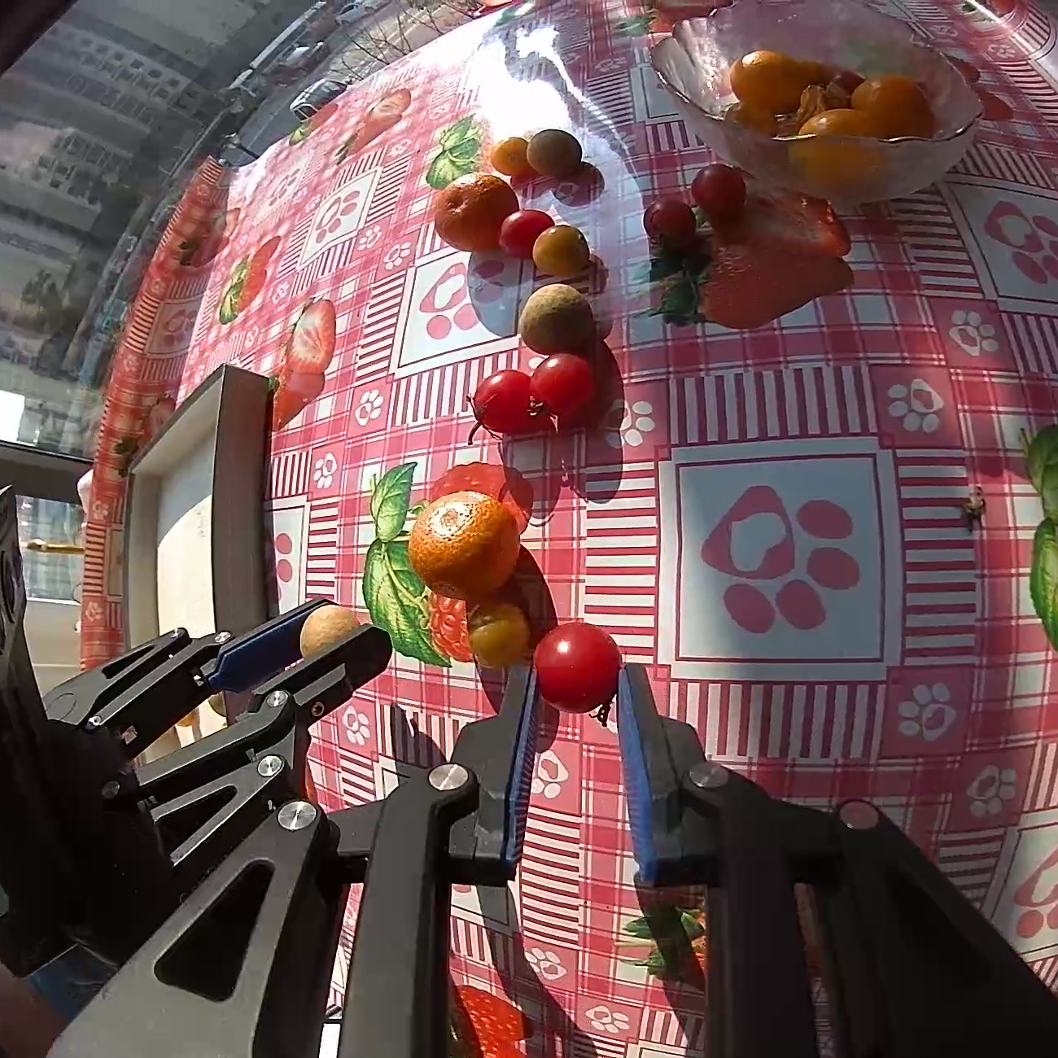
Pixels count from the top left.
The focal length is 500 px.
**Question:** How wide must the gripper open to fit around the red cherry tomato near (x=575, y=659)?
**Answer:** 2 centimeters

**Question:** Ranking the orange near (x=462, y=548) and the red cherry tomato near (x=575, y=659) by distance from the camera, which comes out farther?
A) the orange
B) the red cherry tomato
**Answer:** A) the orange

